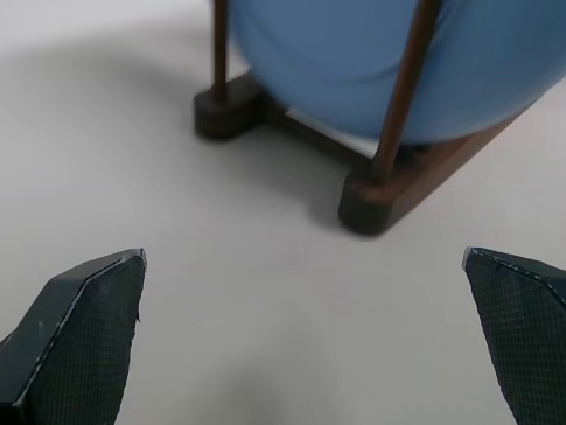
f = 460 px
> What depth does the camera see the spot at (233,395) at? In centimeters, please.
13.1
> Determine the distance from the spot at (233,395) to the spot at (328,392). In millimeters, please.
29
